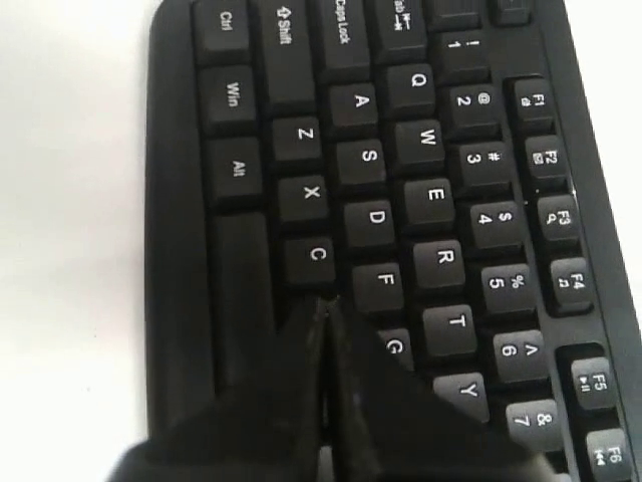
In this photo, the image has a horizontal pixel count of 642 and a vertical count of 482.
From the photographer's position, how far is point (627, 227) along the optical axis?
0.559ft

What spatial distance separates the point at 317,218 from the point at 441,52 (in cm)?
6.9

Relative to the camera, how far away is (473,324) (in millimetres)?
147

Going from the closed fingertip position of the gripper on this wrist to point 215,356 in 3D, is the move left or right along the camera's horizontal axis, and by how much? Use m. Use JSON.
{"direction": "left", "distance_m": 0.032}

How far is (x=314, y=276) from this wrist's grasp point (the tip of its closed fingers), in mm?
31

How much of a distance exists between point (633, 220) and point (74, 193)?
0.19m

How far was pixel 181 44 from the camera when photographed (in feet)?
0.54

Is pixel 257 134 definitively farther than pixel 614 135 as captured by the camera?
No

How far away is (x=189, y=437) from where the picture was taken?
0.200 feet

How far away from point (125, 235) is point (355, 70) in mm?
93

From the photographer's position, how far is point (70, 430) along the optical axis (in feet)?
0.50

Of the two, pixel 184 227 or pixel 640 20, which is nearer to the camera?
pixel 184 227

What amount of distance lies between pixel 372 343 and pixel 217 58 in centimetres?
11.1

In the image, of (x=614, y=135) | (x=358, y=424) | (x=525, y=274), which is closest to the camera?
(x=358, y=424)

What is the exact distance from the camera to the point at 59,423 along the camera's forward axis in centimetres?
15.4

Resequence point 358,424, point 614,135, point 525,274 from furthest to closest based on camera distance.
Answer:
point 614,135
point 525,274
point 358,424

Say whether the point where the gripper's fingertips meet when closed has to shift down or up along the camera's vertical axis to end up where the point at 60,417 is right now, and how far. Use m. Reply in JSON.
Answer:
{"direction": "down", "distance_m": 0.027}

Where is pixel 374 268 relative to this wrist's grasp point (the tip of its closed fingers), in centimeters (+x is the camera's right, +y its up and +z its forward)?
(1.5, 1.9, 2.7)

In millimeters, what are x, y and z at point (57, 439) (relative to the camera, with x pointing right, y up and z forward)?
(-80, -67, 153)

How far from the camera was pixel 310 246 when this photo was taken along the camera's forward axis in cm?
14.8

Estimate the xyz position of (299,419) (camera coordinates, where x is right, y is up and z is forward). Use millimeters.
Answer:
(-3, -26, 66)

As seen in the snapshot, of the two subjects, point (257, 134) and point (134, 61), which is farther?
point (134, 61)

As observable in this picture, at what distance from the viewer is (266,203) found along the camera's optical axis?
0.15m

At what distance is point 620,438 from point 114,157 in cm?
17.8

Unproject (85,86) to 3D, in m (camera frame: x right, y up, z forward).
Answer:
(-0.082, 0.047, 0.176)

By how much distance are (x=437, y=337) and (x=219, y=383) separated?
6.4 centimetres

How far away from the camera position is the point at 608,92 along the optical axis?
0.588 ft
